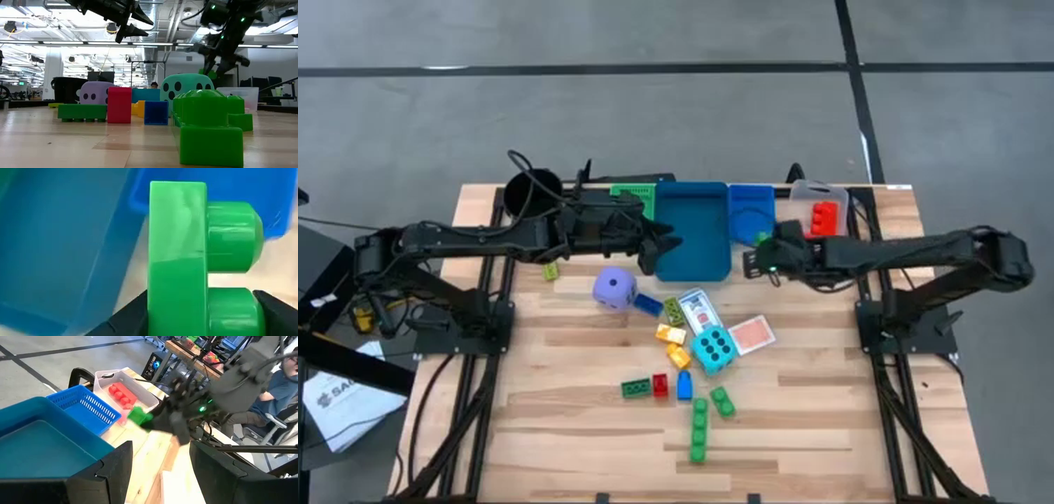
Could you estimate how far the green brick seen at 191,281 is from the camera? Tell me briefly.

Somewhere near 8.4 cm.

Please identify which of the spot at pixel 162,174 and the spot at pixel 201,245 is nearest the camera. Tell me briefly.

The spot at pixel 201,245 is closest.

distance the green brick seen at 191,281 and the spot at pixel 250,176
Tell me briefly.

Looks like 19.1 cm.

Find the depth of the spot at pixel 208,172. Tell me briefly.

Somewhere near 25.2 cm.

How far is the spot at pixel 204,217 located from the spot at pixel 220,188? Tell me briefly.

Close to 16.9 cm.

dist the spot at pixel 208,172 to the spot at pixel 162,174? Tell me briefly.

Estimated: 4.9 cm.

